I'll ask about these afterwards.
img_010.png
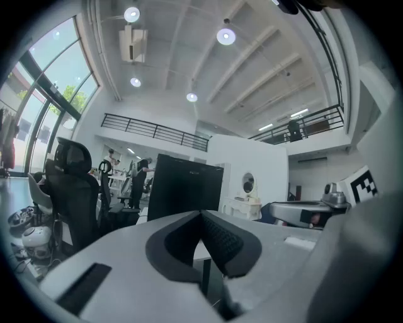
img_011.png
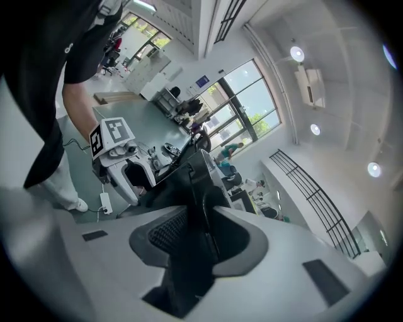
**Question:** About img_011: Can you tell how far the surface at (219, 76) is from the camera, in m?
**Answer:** 2.89 metres

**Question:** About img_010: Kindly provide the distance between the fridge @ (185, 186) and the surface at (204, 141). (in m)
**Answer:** 5.04 metres

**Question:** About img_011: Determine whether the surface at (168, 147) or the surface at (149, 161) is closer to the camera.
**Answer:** the surface at (149, 161)

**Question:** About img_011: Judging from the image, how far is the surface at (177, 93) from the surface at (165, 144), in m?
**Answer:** 2.12 metres

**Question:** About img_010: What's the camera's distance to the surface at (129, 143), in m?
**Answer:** 3.92 metres

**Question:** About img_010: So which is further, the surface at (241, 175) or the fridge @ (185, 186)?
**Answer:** the surface at (241, 175)

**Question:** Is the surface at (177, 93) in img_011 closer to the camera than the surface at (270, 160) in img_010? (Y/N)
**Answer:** N

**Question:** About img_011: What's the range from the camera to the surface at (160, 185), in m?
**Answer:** 0.13 metres

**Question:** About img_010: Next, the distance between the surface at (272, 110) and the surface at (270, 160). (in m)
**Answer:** 4.78 metres

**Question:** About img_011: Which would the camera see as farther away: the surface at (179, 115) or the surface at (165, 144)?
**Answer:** the surface at (179, 115)

